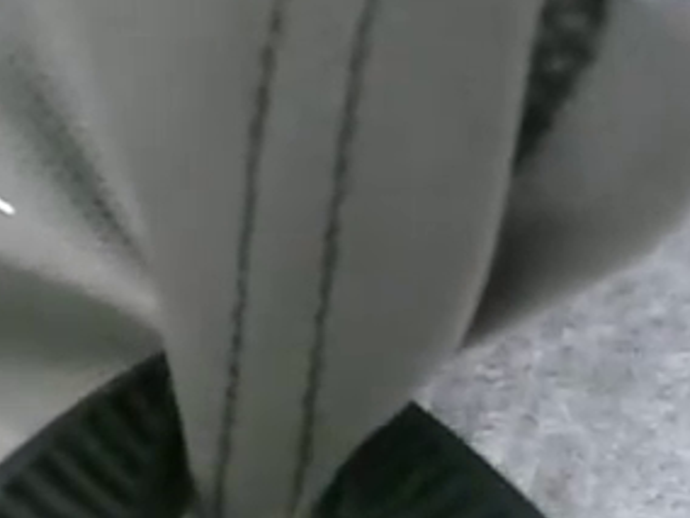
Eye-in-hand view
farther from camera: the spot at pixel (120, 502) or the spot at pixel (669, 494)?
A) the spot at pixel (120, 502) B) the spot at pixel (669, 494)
B
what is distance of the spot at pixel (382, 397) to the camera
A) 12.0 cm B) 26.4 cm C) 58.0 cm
A
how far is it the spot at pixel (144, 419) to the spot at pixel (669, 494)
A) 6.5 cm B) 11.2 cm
B
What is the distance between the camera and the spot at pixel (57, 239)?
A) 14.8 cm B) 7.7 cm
A
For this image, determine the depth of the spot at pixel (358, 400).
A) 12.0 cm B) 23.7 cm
A
